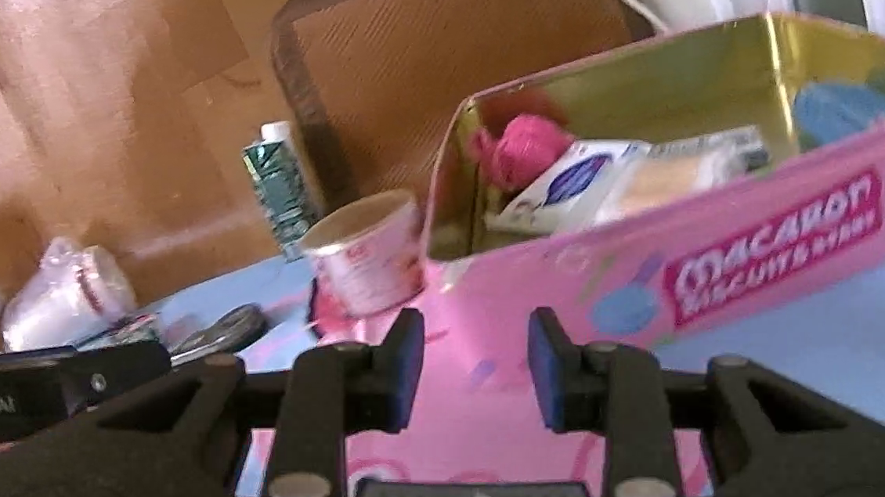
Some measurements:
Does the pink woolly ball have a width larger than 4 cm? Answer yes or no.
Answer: Yes.
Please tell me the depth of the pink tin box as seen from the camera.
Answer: 22.5 cm.
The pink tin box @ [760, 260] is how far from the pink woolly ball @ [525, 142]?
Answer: 22.6 cm.
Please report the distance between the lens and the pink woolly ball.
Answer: 42.7 cm.
